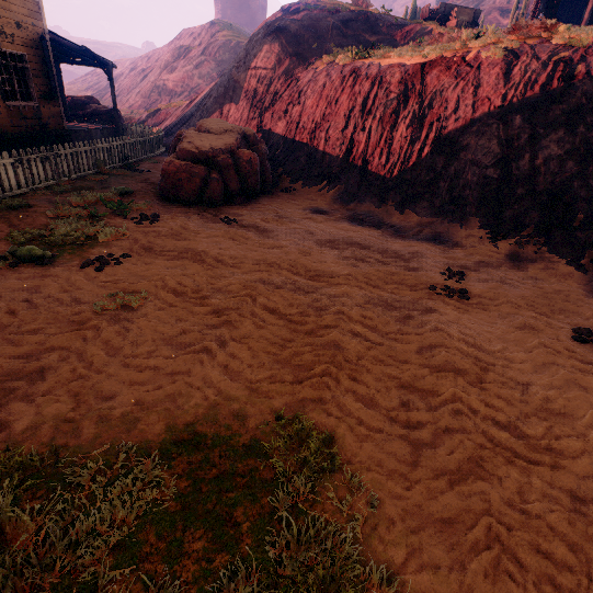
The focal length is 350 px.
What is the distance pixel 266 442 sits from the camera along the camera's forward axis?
3.03 meters

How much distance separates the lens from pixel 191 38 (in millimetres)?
56081

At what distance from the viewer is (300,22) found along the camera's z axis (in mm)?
17964

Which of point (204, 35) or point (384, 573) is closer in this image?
point (384, 573)

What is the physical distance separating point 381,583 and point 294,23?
73.5 feet

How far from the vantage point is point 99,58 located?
15.4 m

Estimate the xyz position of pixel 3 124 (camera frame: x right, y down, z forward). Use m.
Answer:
(-9.07, -5.38, 11.42)

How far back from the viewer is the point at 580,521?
99.6 inches

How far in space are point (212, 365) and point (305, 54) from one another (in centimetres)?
1858

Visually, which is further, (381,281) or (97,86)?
(97,86)

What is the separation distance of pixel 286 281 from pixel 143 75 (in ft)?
229

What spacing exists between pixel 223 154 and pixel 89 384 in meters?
7.75

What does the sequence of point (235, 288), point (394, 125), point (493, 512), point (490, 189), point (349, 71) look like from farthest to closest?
point (349, 71)
point (394, 125)
point (490, 189)
point (235, 288)
point (493, 512)

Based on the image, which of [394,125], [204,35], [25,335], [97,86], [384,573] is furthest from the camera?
[97,86]

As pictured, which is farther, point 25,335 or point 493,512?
point 25,335

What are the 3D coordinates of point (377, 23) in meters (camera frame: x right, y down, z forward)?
(4.56, -15.22, 18.95)

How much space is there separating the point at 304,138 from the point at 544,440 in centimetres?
1313

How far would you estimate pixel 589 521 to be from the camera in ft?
8.31

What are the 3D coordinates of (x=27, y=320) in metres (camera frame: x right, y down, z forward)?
(-3.17, 0.28, 4.38)

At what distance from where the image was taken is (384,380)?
382 cm

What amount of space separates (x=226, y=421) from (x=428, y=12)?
25.9 metres

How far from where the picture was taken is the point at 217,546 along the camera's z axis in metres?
2.32

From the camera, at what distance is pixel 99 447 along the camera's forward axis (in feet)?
9.60
